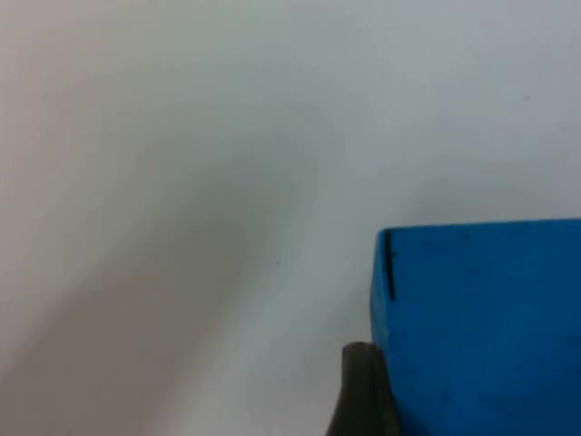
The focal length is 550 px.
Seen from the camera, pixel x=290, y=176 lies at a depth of 24.0 cm.
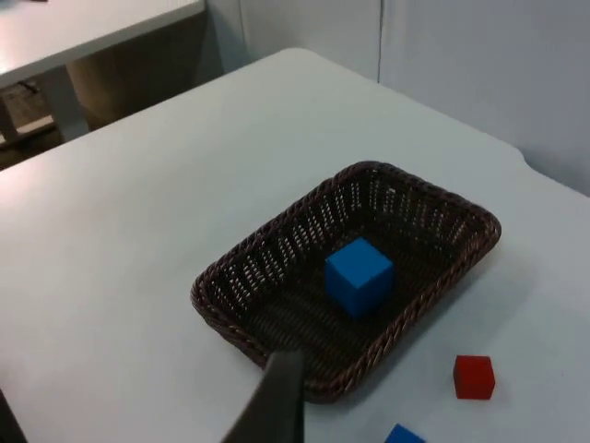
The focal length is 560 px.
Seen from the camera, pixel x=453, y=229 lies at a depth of 62.4 cm.
